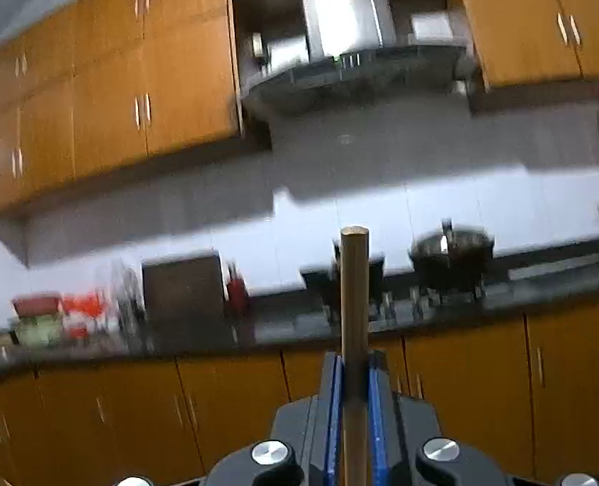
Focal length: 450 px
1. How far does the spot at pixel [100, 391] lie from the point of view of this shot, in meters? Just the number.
1.525
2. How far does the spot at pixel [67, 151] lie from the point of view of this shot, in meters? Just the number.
1.806
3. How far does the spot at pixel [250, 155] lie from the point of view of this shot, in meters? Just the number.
1.961
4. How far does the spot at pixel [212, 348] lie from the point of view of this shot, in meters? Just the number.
1.406
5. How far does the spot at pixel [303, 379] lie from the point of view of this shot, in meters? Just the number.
1.338
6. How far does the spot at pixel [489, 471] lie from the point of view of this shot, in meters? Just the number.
0.065
